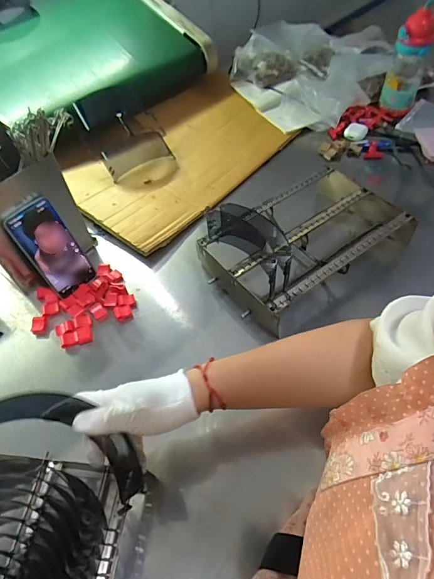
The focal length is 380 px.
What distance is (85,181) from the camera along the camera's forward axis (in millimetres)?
789

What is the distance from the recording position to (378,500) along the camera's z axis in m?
0.228

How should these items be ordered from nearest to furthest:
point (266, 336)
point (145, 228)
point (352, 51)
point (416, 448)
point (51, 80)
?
point (416, 448), point (266, 336), point (145, 228), point (51, 80), point (352, 51)

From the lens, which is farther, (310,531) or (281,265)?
(281,265)

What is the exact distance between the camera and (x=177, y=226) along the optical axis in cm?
72.3

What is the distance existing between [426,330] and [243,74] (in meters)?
0.908

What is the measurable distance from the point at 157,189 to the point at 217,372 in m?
0.495

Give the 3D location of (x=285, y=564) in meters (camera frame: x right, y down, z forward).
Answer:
(0.065, 0.260, 0.361)

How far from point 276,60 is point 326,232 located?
1.768ft

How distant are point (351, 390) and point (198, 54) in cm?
84.0

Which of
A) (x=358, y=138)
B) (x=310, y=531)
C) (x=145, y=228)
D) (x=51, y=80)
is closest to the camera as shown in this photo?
(x=310, y=531)

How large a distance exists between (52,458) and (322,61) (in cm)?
109.9

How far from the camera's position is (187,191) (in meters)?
0.784

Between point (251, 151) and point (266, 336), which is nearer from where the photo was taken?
point (266, 336)

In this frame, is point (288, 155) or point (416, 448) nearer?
point (416, 448)

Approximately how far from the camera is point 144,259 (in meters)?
0.673

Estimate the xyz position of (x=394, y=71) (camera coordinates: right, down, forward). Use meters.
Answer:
(0.401, -0.493, 0.862)

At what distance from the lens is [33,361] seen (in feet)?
1.920

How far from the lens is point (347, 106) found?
3.010 ft

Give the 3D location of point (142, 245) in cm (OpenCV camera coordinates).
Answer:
(-13.4, -7.8, 68.4)

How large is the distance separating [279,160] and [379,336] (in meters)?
0.589

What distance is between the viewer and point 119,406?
1.184 feet

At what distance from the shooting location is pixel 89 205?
73.7cm
